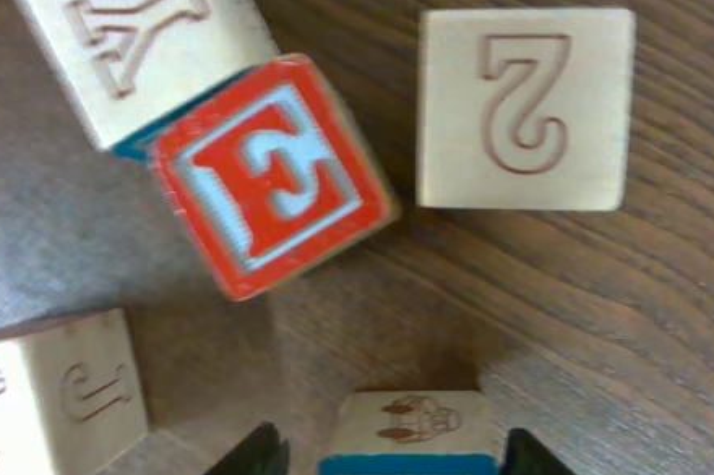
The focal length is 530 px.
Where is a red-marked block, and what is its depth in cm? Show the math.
Location: (270, 179)
Edges: (219, 92), (319, 259)
Size in pixels = sqrt((319 - 219)^2 + (259 - 92)^2) = 195 px
True size ≈ 3.1 cm
Distance = focal length * true size / size in pixels = 530 * 3.1 / 195 = 8.4 cm
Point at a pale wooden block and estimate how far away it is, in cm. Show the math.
Location: (526, 68)
Edges: (420, 105), (628, 110)
Size in pixels = sqrt((628 - 420)^2 + (110 - 105)^2) = 208 px
True size ≈ 3.1 cm
Distance = focal length * true size / size in pixels = 530 * 3.1 / 208 = 7.9 cm
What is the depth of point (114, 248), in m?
0.119
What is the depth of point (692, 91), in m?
0.104
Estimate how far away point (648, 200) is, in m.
0.107
